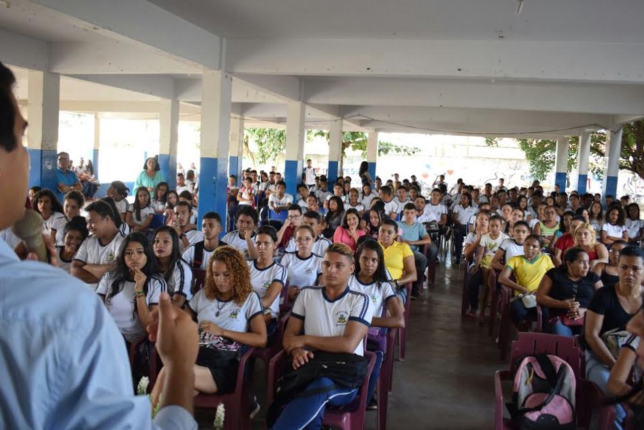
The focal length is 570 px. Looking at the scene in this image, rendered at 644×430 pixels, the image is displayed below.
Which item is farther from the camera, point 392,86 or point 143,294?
point 392,86

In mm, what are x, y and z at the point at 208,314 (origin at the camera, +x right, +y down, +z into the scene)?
(-679, 597, 3417)

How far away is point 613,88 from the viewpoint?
10.4m

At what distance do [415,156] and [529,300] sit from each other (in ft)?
76.3

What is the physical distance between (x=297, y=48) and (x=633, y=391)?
6870 mm

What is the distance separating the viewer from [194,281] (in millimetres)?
4367

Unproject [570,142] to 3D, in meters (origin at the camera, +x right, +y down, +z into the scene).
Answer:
(8.68, -2.55, 20.30)

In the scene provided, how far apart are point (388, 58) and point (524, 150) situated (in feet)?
62.6

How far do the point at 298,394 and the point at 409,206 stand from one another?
4545 millimetres

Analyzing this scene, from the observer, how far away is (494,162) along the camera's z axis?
27239 mm

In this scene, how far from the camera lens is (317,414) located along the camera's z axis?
9.20ft

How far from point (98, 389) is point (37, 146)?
8.47m

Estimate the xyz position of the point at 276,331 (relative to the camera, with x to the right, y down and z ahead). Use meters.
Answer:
(-0.31, 0.78, 3.84)

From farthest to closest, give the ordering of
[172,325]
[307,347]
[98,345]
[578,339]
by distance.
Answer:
[578,339] → [307,347] → [172,325] → [98,345]

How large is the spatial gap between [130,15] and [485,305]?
15.2 ft

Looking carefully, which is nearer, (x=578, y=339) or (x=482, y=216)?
(x=578, y=339)

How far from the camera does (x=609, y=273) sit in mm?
4901

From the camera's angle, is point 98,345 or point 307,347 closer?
point 98,345

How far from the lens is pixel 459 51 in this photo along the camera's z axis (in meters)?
6.96

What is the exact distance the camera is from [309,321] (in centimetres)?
333

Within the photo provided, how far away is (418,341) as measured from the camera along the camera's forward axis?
5398mm

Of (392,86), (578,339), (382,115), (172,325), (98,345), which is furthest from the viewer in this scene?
(382,115)

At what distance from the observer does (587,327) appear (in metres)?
3.48
